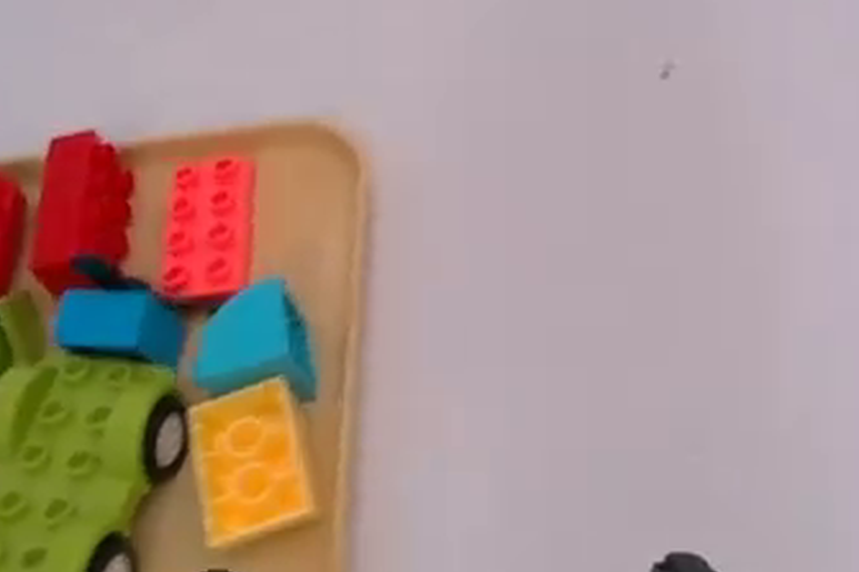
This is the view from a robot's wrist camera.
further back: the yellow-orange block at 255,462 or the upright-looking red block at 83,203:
the upright-looking red block
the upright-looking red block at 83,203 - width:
4 centimeters
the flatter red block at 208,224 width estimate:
4 centimeters
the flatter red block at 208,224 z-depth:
38 centimeters
